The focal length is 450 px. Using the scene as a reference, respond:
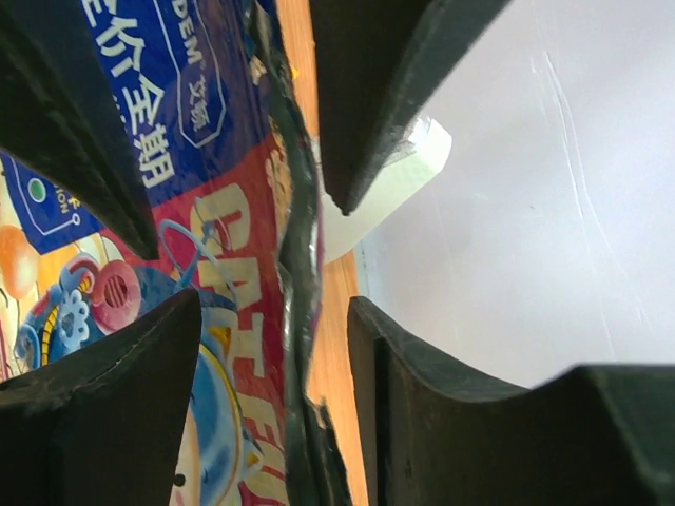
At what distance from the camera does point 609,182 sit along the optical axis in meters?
0.348

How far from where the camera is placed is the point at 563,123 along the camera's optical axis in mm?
373

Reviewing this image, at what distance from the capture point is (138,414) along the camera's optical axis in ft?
0.292

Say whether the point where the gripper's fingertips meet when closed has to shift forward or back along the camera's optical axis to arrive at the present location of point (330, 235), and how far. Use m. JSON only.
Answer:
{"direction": "forward", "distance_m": 0.275}

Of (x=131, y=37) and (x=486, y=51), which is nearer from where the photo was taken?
(x=131, y=37)

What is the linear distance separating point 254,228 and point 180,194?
0.038 meters

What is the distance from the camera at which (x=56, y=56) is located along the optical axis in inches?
2.02

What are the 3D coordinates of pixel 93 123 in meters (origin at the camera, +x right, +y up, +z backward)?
(-0.036, 0.019, -0.063)

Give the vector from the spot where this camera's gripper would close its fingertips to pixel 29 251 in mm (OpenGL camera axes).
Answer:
(-130, 18, -59)

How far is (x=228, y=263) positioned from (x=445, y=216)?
0.357 meters

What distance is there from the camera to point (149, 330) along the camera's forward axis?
4.08 inches

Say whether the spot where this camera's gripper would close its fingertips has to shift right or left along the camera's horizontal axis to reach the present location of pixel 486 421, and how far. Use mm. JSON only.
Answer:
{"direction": "right", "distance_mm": 36}

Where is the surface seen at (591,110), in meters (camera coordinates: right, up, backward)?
(0.188, 0.107, -0.357)

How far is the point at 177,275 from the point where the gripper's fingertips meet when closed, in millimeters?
34

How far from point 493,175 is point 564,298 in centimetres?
12.1

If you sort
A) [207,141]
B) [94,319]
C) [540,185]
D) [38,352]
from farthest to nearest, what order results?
[540,185] → [38,352] → [94,319] → [207,141]

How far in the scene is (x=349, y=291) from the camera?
51.5 centimetres

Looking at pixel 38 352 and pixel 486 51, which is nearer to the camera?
pixel 38 352

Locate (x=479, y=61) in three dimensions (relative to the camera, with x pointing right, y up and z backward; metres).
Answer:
(0.129, 0.176, -0.428)

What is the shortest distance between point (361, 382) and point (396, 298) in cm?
39.9

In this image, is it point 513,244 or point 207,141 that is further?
point 513,244

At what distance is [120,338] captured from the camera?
0.098m

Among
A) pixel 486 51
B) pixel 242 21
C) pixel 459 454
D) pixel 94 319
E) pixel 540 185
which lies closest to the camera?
pixel 459 454

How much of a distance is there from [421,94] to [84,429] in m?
0.079

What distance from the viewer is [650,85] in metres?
0.329

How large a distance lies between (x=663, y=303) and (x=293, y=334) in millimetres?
312

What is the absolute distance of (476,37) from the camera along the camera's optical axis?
73 millimetres
